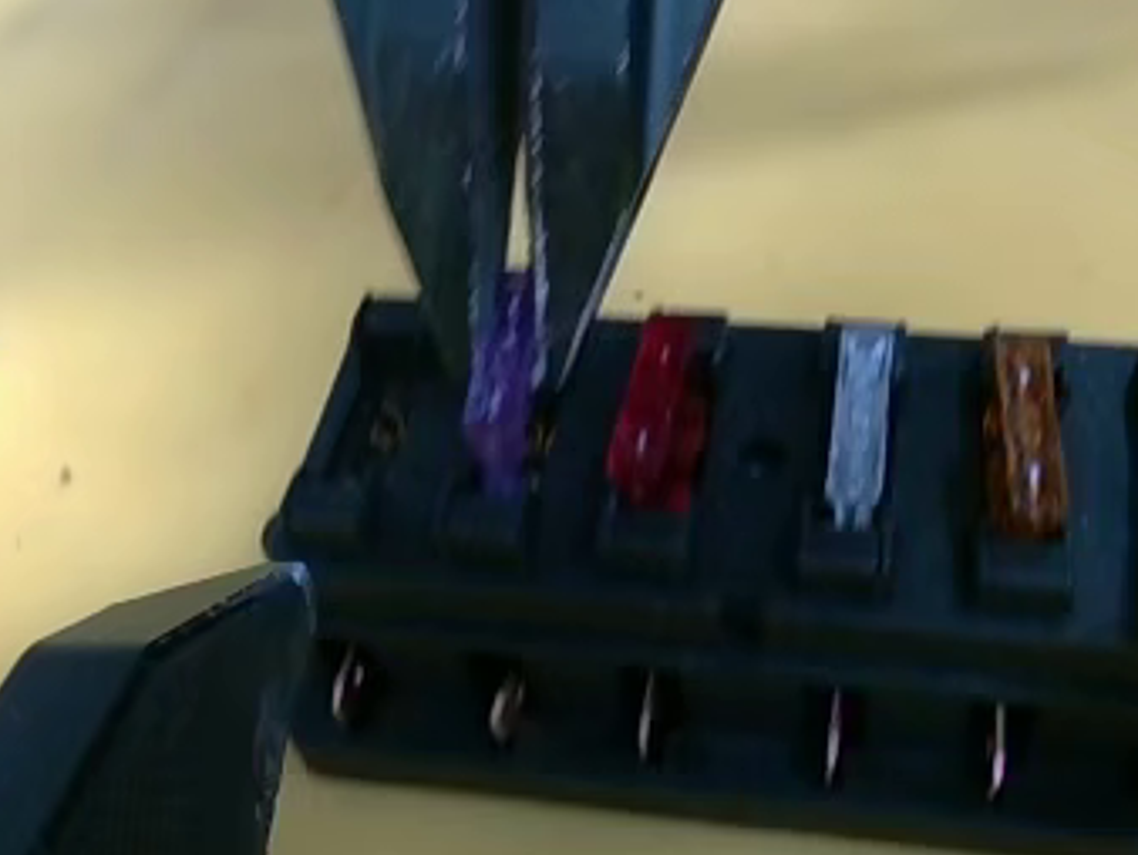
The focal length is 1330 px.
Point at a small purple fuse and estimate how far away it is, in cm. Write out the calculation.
Pixel: (506, 368)
Endpoints: (488, 492), (515, 272)
Size in pixels = sqrt((515 - 488)^2 + (492 - 272)^2) = 222 px
True size: about 2.0 cm
Distance from the camera = focal length * true size / size in pixels = 1330 * 2.0 / 222 = 12.0 cm
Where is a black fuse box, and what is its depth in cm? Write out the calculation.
Pixel: (745, 658)
Endpoints: (751, 821), (779, 327)
Size in pixels = sqrt((779 - 751)^2 + (821 - 327)^2) = 495 px
True size: about 4.9 cm
Distance from the camera = focal length * true size / size in pixels = 1330 * 4.9 / 495 = 13.2 cm
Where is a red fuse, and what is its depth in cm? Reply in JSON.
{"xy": [654, 452], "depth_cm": 12.0}
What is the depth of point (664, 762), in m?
0.130
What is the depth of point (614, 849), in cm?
13.3
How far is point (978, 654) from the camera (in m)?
0.115
